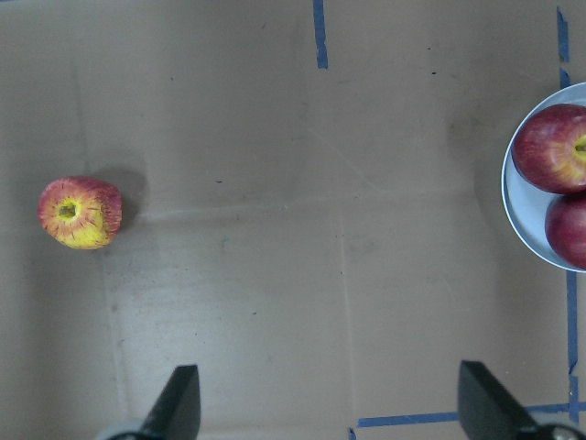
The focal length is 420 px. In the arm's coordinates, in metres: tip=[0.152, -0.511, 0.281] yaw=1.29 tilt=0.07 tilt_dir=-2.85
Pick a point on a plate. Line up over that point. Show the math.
Plate: at (526, 202)
Where the gripper would land: (318, 268)
Error right in the picture ≈ 0.203 m
Error up in the picture ≈ 0.066 m
Picture right, in the arm's axes = (cos(yaw), sin(yaw)) = (cos(1.29), sin(1.29)) = (0.277, 0.961)
Picture up, in the arm's axes = (-sin(yaw), cos(yaw)) = (-0.961, 0.277)
Move = error right * picture right + error up * picture up = 0.203 * (0.277, 0.961) + 0.066 * (-0.961, 0.277) = (-0.007, 0.213) m
Goal = tip + move = (0.152, -0.511) + (-0.007, 0.213) = (0.145, -0.298) m
Distance to move = sqrt((-0.007)^2 + 0.213^2) = 0.213 m
Lined up before the move (within 0.02 m)? 0.213 >= 0.02, so no
